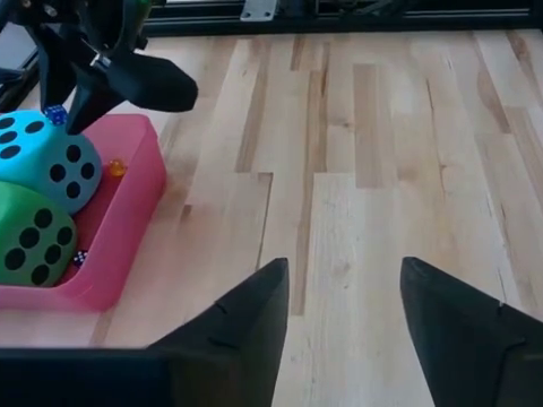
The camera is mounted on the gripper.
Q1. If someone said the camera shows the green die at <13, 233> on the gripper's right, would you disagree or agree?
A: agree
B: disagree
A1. B: disagree

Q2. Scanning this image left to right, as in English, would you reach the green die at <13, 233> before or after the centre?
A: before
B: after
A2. A: before

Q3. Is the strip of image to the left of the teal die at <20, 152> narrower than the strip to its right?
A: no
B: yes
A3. B: yes

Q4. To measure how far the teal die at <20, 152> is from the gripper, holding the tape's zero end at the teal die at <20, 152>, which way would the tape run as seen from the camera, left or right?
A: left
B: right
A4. B: right

